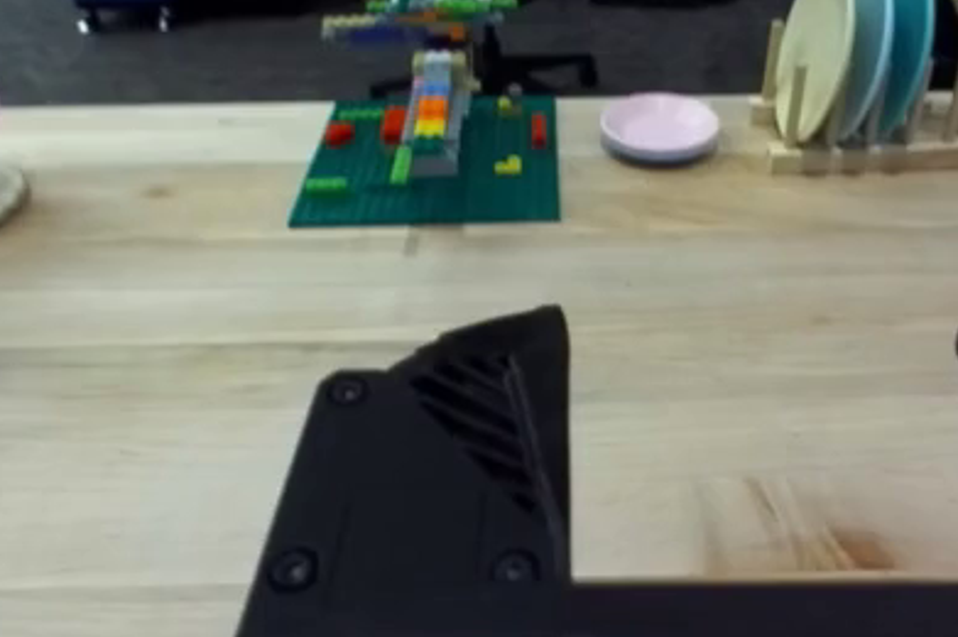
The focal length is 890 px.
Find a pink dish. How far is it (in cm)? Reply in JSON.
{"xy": [660, 126], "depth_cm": 60.5}
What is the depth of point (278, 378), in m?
0.424
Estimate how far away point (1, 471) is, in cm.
38.0
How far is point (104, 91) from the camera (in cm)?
274.8
